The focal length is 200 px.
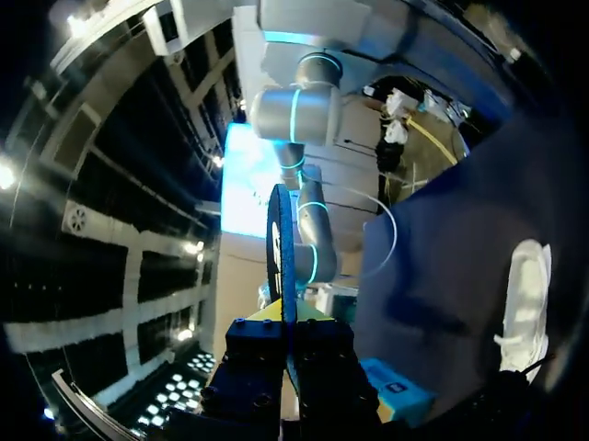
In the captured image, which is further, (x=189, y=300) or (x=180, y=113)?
(x=189, y=300)

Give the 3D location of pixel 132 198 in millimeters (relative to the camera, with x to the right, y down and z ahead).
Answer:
(-3584, -588, 3259)

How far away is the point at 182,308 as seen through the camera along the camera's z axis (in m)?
5.490

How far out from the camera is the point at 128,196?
3100mm

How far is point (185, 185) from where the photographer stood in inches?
197.28

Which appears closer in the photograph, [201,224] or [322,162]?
[322,162]

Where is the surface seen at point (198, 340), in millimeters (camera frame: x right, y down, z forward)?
(-3852, 4718, 6256)

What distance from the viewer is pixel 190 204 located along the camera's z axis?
17.787 feet

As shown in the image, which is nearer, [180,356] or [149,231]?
[149,231]

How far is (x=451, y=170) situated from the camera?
416mm

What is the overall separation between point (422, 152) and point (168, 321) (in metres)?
7.274

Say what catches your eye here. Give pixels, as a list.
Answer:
- insole (281, 243)

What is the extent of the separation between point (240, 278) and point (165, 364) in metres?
5.944

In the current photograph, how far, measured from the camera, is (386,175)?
2261 millimetres

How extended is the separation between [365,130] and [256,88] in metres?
1.648

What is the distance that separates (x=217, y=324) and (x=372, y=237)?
220.2cm

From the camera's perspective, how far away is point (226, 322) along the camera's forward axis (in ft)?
7.039

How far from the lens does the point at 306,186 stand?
0.588 metres
